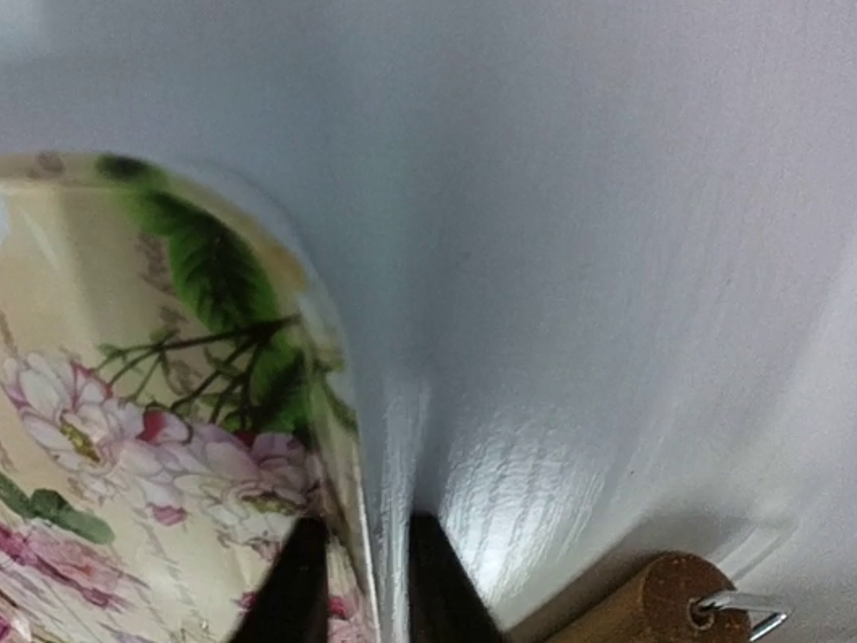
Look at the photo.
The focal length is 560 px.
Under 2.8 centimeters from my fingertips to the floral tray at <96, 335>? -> no
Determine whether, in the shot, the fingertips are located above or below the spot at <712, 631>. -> In the shot, the fingertips are above the spot at <712, 631>.
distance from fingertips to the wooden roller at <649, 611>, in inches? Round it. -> About 2 inches from the wooden roller at <649, 611>.
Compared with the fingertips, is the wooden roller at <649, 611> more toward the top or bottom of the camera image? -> The wooden roller at <649, 611> is closer to the bottom edge than the fingertips.
